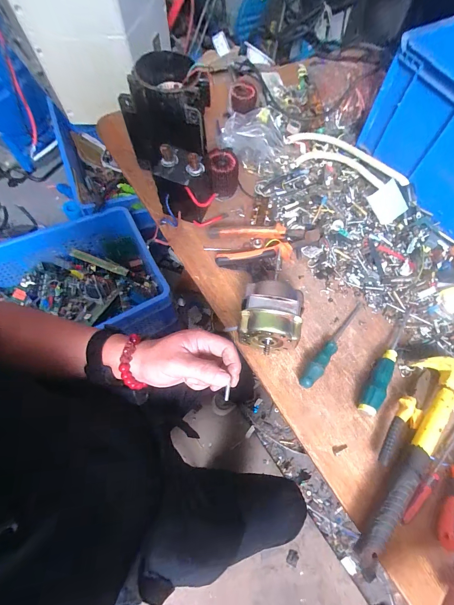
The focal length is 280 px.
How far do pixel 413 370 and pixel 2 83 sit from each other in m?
1.540

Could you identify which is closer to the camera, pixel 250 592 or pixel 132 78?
pixel 132 78

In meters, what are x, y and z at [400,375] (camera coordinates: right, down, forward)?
(0.275, 0.117, 0.407)

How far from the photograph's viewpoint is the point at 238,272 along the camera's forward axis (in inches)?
19.30

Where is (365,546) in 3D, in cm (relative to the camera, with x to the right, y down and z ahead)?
(16.3, 28.7, 28.1)

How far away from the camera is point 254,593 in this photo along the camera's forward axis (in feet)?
2.475

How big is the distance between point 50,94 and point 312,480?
1623 mm

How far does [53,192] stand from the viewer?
4.606ft

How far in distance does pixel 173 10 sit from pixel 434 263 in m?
1.302

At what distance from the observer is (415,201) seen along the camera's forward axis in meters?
0.535

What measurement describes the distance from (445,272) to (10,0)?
3.824 feet

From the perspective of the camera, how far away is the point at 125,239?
3.497 ft

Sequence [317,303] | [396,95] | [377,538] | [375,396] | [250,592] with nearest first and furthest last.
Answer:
[377,538] < [375,396] < [317,303] < [396,95] < [250,592]

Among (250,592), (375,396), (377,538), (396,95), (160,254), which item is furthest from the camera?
(160,254)

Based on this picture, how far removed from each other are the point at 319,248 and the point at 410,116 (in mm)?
272

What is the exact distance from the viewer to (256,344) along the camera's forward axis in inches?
16.02

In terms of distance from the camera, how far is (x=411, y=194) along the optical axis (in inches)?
20.92

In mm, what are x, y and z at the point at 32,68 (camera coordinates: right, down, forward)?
(-589, -710, 1041)

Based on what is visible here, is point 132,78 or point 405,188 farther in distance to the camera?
point 405,188

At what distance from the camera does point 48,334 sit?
36.2cm

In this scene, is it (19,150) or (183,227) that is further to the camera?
(19,150)

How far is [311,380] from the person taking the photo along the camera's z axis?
15.01 inches

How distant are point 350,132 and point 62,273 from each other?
908mm
